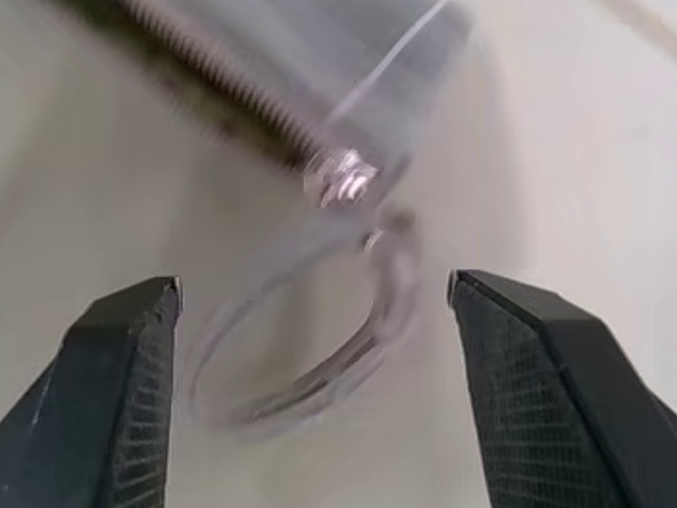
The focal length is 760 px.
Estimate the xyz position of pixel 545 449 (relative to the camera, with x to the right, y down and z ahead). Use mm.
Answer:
(19, 18, 74)

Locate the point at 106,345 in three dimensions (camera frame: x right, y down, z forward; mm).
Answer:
(-22, 9, 71)

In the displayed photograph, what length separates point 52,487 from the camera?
0.059 meters

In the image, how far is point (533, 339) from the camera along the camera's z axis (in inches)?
3.00

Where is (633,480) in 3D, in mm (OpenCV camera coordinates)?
(23, 18, 62)

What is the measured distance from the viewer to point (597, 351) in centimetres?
7.3

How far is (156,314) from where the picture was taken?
81 mm

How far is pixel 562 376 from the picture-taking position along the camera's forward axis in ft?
0.233

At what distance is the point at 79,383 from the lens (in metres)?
0.067

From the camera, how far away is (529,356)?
3.04 inches

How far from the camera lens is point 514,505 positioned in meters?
0.082

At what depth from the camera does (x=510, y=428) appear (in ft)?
0.271
